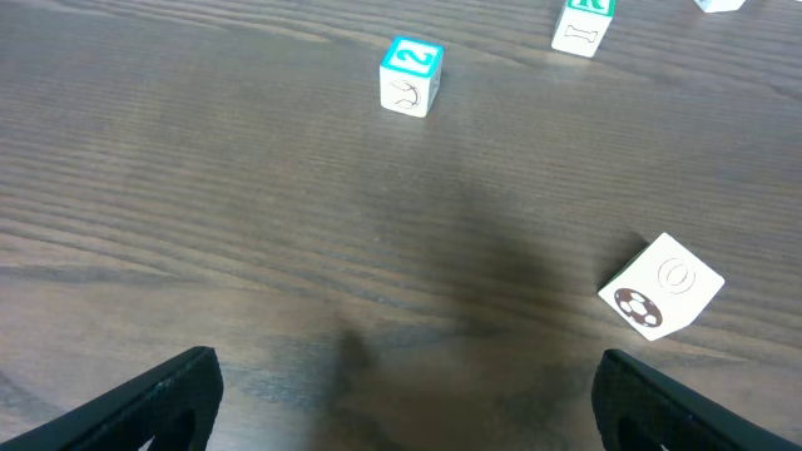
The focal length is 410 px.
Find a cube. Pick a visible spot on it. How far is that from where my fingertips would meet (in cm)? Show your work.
Where the fingertips would meet: pixel (400, 369), depth ≈ 9.5 cm
Cube: pixel (664, 287), depth ≈ 16.6 cm
Forward = object depth - fingertip depth = 16.6 - 9.5 = 7.1 cm
Right of the fingertips ≈ 10.8 cm
Down from the fingertips ≈ -0.8 cm
Distance = sqrt(forward^2 + right^2 + down^2) = sqrt(7.1^2 + 10.8^2 + (-0.8)^2) = 12.9 cm
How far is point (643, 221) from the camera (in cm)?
21.5
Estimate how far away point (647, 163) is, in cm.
23.4
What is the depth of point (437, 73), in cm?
23.4
